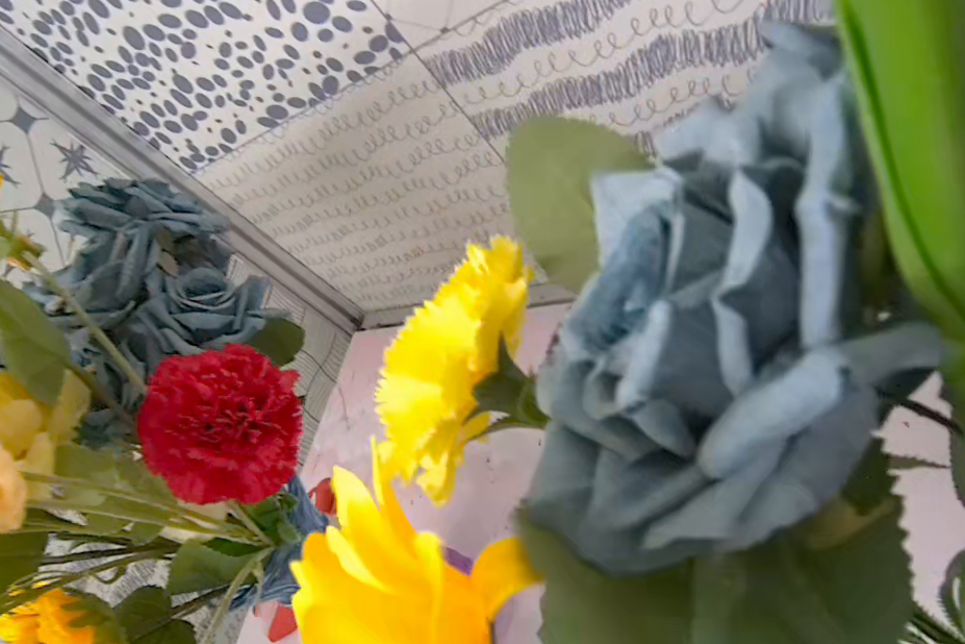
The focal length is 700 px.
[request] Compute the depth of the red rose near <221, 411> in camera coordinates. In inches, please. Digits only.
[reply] 12
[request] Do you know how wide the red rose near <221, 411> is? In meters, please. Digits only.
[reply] 0.07
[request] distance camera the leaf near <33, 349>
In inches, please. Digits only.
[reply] 13
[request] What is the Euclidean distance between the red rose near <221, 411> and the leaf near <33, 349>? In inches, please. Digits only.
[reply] 4
